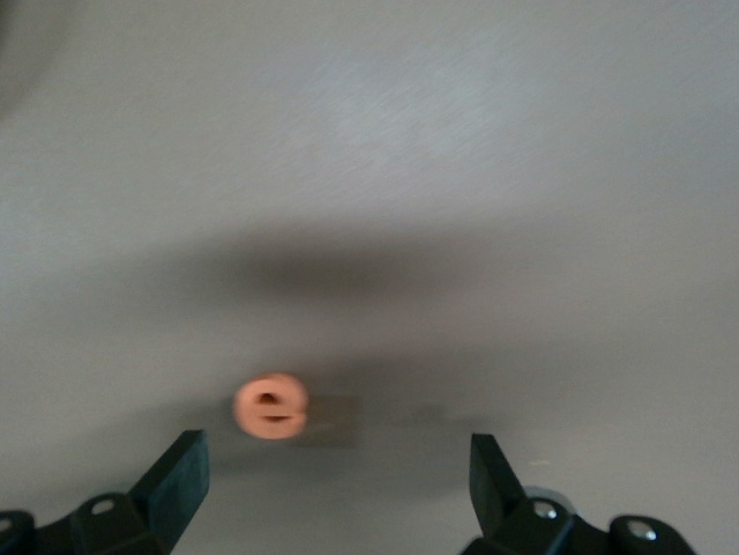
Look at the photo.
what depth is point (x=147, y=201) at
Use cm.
That's 17.1cm.
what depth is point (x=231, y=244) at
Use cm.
That's 17.4cm.
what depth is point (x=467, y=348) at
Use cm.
That's 18.1cm.
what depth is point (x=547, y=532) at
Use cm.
That's 9.6cm.
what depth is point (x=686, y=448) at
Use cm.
That's 18.9cm.
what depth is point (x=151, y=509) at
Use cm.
That's 11.3cm.
